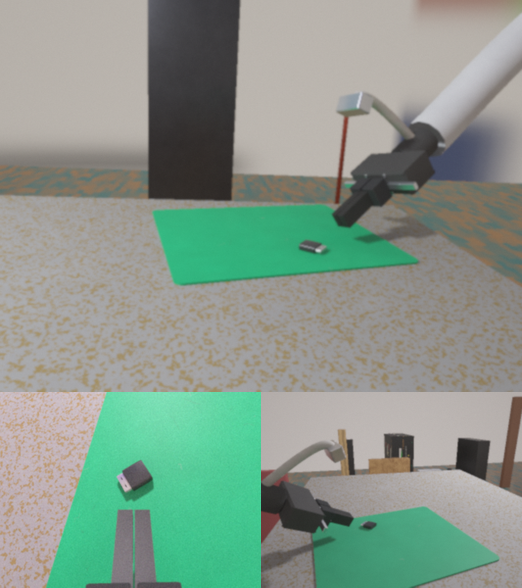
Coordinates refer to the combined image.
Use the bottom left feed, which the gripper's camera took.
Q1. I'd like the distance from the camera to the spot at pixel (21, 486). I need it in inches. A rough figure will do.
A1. 8 in

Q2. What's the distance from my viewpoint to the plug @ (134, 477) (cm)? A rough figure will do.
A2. 17 cm

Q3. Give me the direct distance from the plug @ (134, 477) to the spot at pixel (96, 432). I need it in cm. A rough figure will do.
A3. 8 cm

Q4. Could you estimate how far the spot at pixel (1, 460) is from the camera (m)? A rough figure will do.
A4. 0.23 m

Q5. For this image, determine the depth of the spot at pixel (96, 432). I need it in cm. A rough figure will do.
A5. 21 cm

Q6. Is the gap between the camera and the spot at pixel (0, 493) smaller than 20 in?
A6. Yes

